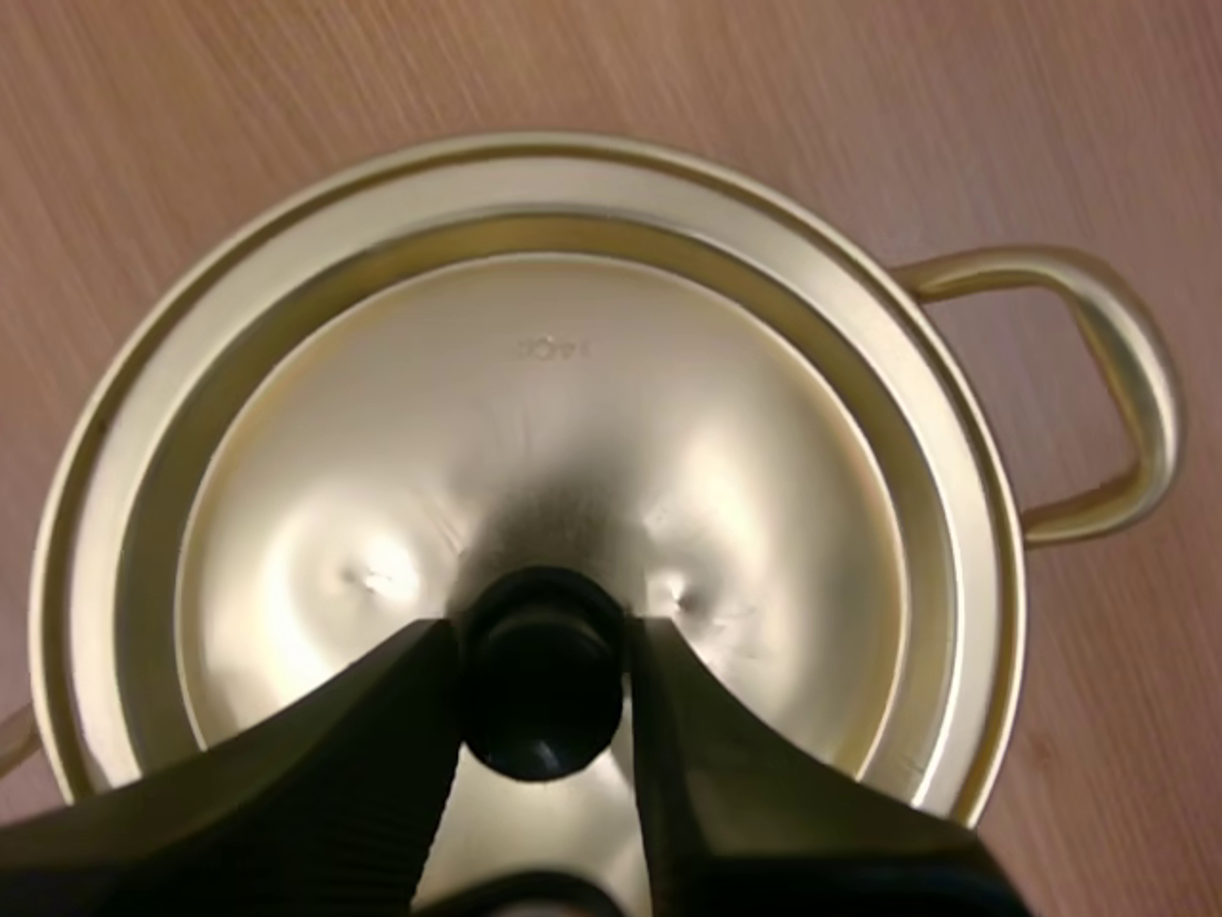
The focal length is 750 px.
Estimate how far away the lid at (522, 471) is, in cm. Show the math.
True span ≈ 16.1 cm
Edge pixels: (65, 459), (1001, 484)
Span in pixels = √((1001 − 65)² + (484 − 459)²) = 936 px
Distance from the camera = focal length × true span ÷ span in pixels = 750 × 16.1 ÷ 936 = 12.9 cm
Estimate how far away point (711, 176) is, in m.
0.125
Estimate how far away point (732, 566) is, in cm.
13.6
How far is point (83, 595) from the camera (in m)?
0.125
